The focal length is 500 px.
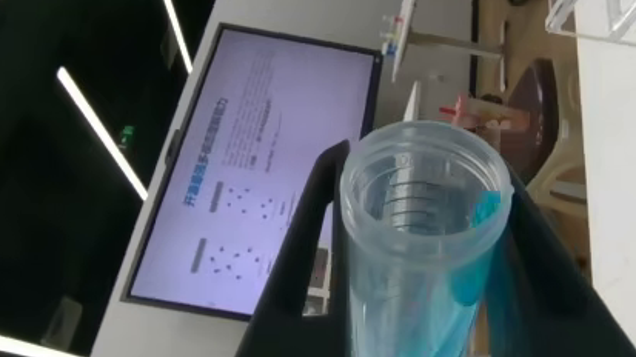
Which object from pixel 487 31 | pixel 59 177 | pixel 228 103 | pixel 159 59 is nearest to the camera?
pixel 228 103

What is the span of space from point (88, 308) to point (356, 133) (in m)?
2.57

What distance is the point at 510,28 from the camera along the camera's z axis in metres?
3.04

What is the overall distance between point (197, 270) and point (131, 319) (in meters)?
0.46

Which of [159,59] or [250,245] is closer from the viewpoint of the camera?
[250,245]

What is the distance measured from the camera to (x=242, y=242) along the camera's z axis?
286.6cm

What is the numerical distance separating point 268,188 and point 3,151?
6.647 feet

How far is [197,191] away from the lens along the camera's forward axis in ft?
9.85

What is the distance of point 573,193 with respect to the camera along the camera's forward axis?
1.45 metres

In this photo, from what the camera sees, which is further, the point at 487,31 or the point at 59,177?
the point at 59,177

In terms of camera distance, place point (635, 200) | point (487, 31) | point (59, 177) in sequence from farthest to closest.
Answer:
point (59, 177), point (487, 31), point (635, 200)

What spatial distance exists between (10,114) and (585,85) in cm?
408.5

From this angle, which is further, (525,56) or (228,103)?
(228,103)

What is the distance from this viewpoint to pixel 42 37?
3830 millimetres

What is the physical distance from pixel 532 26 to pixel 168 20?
3318 mm

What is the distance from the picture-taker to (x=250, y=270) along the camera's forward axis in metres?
2.80

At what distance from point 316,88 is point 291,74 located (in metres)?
0.20

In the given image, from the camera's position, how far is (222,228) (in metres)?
2.90

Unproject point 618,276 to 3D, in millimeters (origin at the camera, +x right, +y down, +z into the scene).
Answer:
(182, 60, 284)

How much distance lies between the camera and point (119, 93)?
442.2 centimetres

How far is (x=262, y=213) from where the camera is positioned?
293.8 centimetres

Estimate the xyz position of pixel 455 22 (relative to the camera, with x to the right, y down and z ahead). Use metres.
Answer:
(1.131, -1.286, 4.009)

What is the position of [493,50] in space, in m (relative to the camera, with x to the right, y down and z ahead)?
(1.096, -0.802, 3.011)
